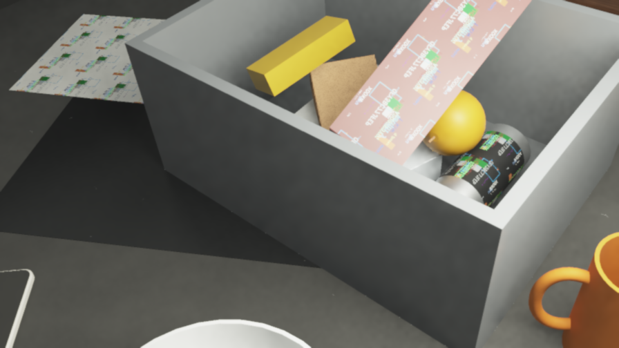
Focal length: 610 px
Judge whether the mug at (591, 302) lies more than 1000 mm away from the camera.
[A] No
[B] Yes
A
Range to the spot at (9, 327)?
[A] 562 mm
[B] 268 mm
A
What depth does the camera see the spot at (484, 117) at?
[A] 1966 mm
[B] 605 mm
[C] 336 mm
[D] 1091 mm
B
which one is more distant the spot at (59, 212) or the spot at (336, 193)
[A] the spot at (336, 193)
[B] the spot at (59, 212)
B
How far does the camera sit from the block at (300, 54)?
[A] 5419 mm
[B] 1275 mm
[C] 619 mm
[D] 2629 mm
C
